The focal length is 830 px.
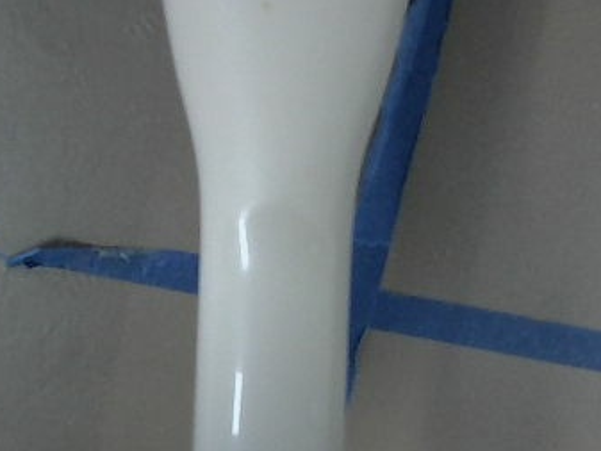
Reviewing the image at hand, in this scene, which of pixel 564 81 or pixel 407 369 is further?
pixel 407 369

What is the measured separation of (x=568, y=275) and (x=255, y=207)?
97 millimetres

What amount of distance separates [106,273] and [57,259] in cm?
1.1

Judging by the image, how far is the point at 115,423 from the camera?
199 mm

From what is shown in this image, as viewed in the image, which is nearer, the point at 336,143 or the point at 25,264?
the point at 336,143

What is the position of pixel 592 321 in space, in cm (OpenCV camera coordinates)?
(6.5, 2.2, 19.1)

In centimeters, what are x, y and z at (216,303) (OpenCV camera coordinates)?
(-1.2, 1.1, 11.9)

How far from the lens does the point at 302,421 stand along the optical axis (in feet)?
0.386

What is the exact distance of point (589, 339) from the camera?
19.2cm

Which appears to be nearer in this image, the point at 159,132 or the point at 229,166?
the point at 229,166

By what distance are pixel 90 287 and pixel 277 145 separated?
0.287 feet

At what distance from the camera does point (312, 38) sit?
115 mm

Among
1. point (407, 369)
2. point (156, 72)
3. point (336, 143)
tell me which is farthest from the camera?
point (407, 369)

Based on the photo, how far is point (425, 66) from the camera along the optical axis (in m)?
0.171

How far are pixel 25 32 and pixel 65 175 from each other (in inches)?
1.22

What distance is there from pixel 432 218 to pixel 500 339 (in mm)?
34

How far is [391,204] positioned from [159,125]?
0.052 meters

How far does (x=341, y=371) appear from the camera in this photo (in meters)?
0.123

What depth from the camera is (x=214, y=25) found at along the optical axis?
11.5cm

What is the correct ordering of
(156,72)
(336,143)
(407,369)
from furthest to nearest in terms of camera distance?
1. (407,369)
2. (156,72)
3. (336,143)

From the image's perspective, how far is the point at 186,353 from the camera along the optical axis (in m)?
0.193

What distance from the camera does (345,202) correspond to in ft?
0.395

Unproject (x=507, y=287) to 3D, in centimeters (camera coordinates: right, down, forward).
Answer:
(4.6, 1.4, 18.8)
